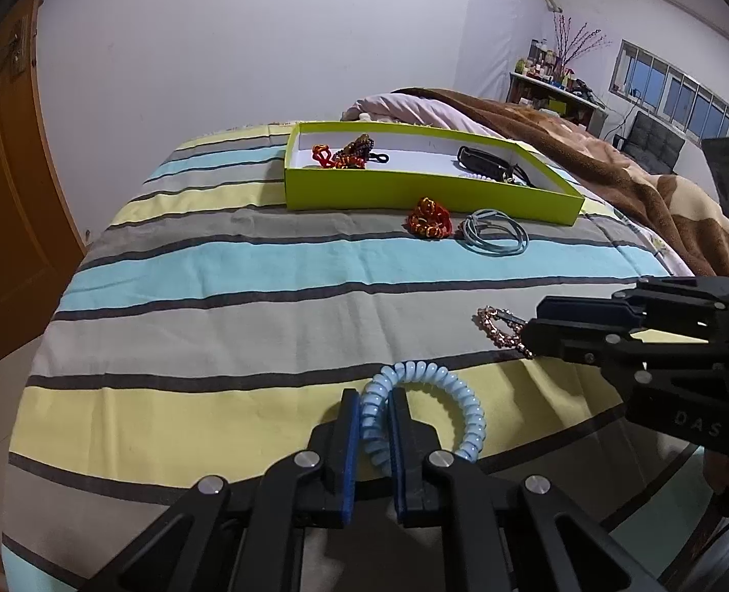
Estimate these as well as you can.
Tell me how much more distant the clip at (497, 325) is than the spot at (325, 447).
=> Something like 7.5 centimetres.
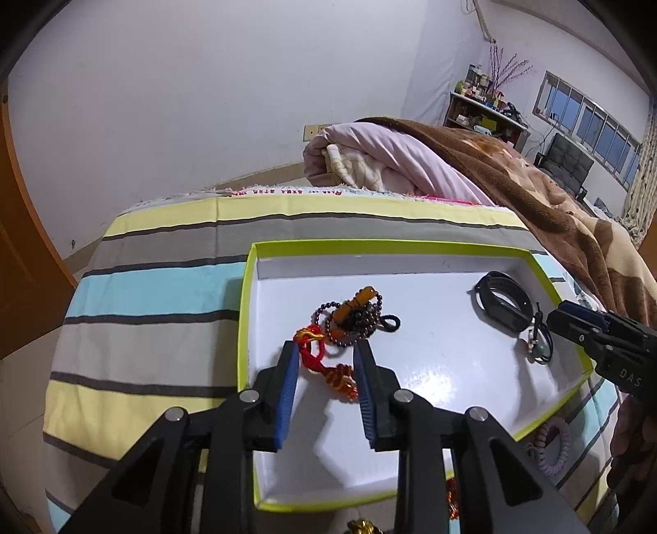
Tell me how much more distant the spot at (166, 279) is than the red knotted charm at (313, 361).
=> Something like 3.4 centimetres.
